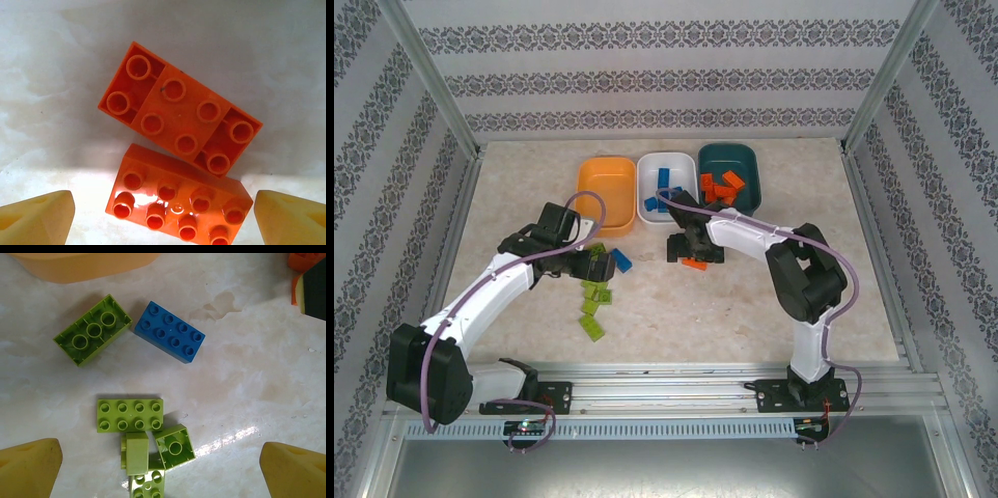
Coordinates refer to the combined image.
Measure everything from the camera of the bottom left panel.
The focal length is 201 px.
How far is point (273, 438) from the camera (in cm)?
23.3
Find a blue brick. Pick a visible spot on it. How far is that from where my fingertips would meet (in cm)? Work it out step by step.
Where the fingertips would meet: at (161, 450), depth ~ 9.4 cm
Blue brick: at (169, 331), depth ~ 19.1 cm
Ahead = object depth - fingertip depth = 19.1 - 9.4 = 9.7 cm
Right of the fingertips ~ 0.9 cm
Down from the fingertips ~ -7.8 cm
Straight-line distance = sqrt(ahead**2 + right**2 + down**2) = sqrt(9.7**2 + 0.9**2 + (-7.8)**2) = 12.5 cm
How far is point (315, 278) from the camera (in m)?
0.170
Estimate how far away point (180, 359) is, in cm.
20.3
